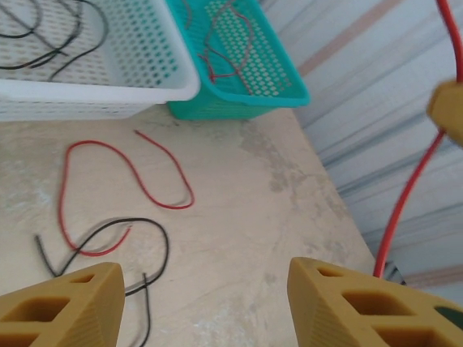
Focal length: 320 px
Q: my fingertips and the white basket seen at column 141, row 70: how far apart?
(1) 0.625 m
(2) 0.347 m
A: 2
